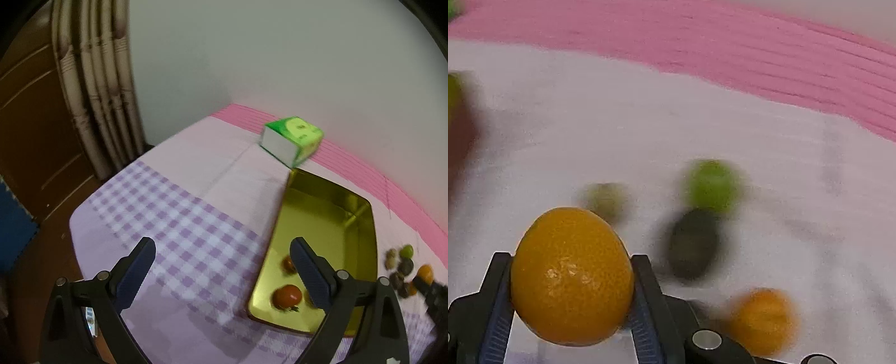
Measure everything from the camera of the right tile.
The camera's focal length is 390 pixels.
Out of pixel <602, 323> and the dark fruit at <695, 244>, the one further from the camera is the dark fruit at <695, 244>.
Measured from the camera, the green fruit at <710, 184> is twenty-three centimetres away.
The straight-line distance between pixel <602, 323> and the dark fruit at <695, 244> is twelve centimetres.
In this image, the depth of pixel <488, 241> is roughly twenty-two centimetres.
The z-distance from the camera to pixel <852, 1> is thirty-seven centimetres.
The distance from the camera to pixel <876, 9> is thirty-seven centimetres.
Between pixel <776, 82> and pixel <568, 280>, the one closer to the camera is pixel <568, 280>.
